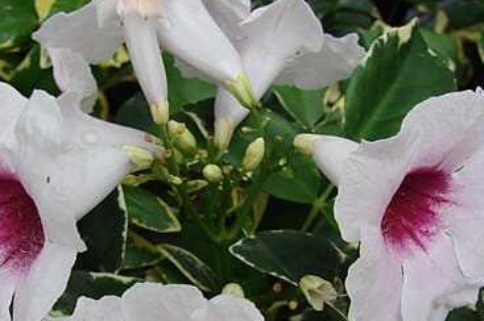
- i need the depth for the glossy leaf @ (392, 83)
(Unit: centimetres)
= 29.3
